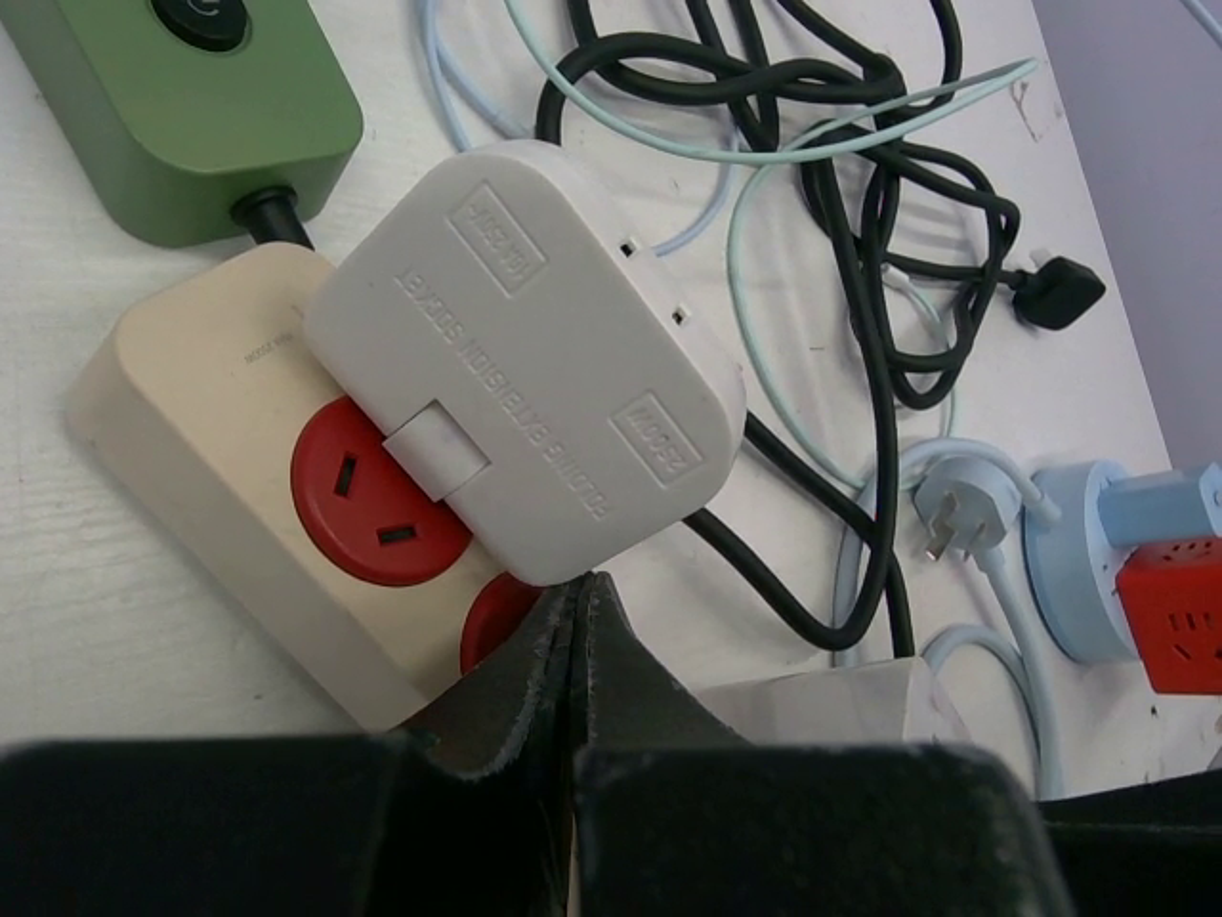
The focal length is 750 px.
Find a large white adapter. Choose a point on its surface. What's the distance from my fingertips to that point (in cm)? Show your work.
Where the fingertips would meet: pixel (582, 587), depth ~ 14.8 cm
Large white adapter: pixel (531, 363), depth ~ 11.2 cm
Forward = object depth - fingertip depth = 11.2 - 14.8 = -3.6 cm
Right of the fingertips ~ -0.6 cm
Down from the fingertips ~ -3.9 cm
Straight-line distance = sqrt(forward**2 + right**2 + down**2) = sqrt((-3.6)**2 + (-0.6)**2 + (-3.9)**2) = 5.3 cm
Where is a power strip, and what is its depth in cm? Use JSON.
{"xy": [197, 400], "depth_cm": 11.7}
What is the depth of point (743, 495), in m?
0.239
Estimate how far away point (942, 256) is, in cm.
36.5
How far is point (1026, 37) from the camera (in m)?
0.531
